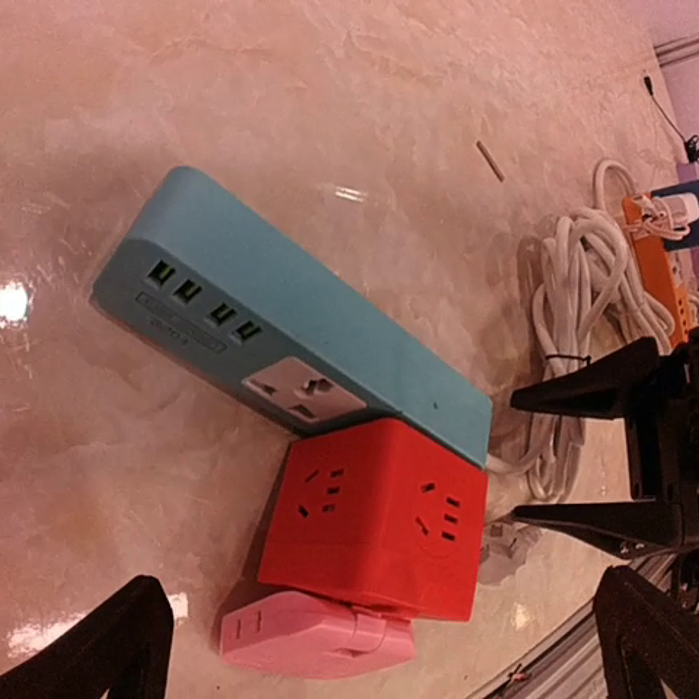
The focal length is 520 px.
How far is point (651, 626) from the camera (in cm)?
7.0
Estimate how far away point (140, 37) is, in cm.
17.2
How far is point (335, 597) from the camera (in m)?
0.157
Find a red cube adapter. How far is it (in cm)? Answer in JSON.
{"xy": [377, 517], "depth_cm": 15.3}
